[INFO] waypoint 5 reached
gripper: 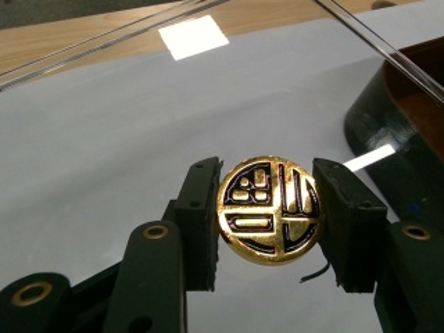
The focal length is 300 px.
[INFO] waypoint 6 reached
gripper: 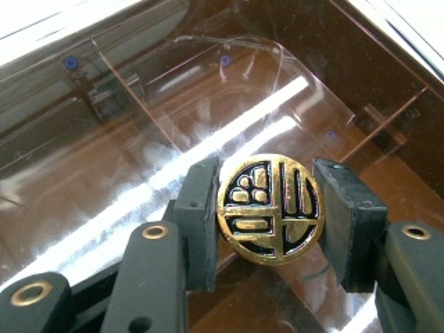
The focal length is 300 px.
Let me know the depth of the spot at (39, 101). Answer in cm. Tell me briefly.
Its depth is about 16.6 centimeters.
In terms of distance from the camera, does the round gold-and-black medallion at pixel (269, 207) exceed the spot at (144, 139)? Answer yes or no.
no
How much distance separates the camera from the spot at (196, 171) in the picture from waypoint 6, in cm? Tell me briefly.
Close to 9.4 centimeters.
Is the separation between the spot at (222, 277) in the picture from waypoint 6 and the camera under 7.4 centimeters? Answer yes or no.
no
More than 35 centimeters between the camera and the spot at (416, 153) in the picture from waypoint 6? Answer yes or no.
no
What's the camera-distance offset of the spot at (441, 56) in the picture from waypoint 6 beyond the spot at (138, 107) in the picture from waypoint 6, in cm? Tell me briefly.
My estimate is 3.6 centimeters.
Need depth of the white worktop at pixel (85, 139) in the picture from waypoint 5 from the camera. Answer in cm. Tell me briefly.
About 23.3 centimeters from the camera.
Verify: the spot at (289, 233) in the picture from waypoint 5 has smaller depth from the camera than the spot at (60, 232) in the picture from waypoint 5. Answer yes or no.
yes
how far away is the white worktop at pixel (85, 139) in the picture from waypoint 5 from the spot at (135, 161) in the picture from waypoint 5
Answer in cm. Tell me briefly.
I'd say 4.3 centimeters.
